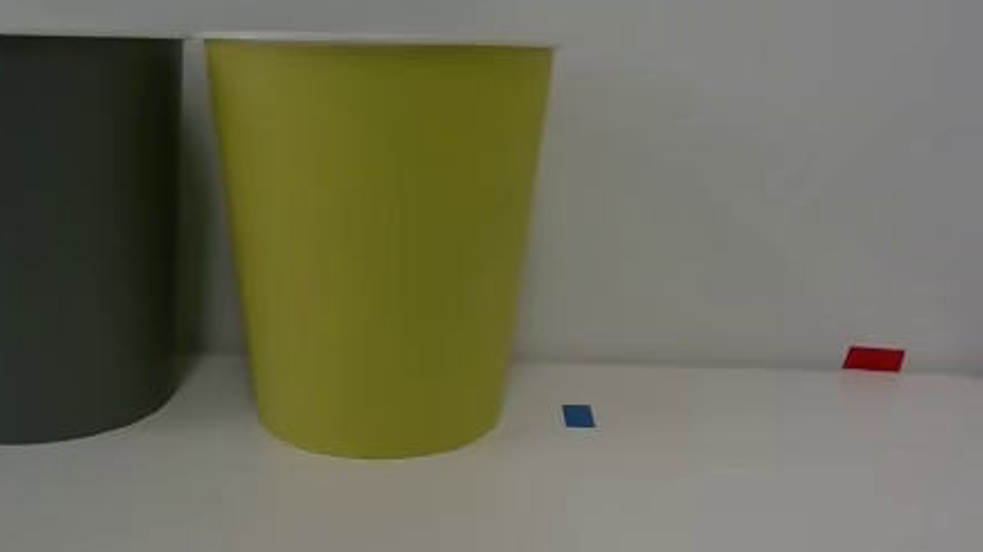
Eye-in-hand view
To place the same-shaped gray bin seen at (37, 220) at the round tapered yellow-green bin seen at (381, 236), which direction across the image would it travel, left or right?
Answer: right
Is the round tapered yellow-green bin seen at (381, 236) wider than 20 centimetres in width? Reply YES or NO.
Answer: NO.
